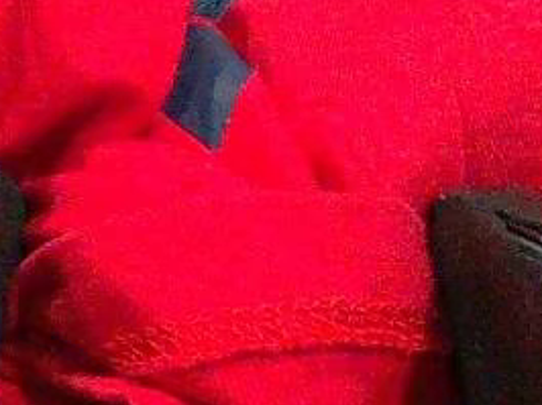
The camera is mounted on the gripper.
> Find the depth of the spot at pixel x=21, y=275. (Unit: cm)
9.2
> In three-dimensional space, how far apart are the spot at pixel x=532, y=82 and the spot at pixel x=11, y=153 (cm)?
6.6
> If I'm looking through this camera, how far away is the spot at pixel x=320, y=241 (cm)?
9.2
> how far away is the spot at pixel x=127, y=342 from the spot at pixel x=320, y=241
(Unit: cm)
2.4
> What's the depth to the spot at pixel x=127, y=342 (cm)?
8.6
